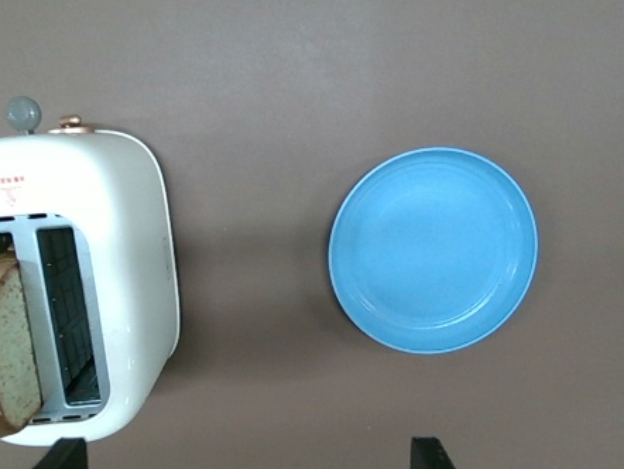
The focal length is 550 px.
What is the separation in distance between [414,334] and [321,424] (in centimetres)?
13.7

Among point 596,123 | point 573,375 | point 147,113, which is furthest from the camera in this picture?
point 573,375

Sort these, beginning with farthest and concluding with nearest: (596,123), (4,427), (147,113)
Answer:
(596,123), (147,113), (4,427)

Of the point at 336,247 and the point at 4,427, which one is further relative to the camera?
the point at 336,247

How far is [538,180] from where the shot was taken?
539 mm

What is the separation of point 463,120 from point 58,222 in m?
0.368

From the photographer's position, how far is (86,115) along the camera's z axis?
0.497 metres

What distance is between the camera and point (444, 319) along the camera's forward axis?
0.550m

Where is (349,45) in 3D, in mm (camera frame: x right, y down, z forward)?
(34, -172, 504)

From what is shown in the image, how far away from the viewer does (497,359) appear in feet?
1.868

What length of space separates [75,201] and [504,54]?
0.399m

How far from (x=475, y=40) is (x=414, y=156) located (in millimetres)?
121

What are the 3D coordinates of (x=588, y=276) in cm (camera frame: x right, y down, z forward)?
(27.7, 4.2, 56.0)

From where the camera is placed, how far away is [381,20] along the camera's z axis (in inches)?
19.77

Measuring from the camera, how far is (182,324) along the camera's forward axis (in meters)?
0.539

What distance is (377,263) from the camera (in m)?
0.535

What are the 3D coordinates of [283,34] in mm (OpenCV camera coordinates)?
(-27, -181, 498)

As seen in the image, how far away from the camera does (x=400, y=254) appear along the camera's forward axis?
53.7cm

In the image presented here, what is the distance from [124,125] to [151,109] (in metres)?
0.029

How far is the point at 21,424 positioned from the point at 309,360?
283mm

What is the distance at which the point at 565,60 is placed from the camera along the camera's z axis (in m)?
0.521

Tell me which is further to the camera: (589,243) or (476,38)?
(589,243)

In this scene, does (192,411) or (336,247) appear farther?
(192,411)
